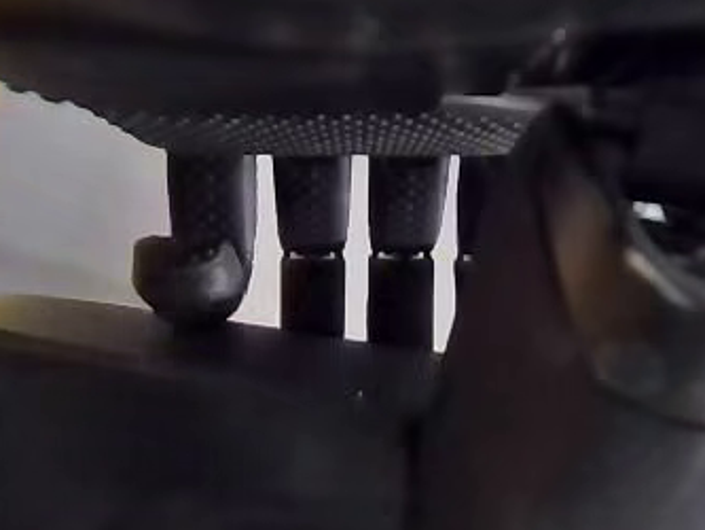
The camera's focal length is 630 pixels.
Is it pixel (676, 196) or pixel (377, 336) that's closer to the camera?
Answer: pixel (676, 196)
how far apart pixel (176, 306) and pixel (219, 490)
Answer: 0.034 metres
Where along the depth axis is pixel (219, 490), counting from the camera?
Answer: 0.104 metres
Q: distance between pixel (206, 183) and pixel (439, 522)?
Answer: 0.067 metres
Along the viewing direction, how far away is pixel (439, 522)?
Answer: 0.076 metres
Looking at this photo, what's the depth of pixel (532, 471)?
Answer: 0.062 metres
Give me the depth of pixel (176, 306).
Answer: 0.115 metres
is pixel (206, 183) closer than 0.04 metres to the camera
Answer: no
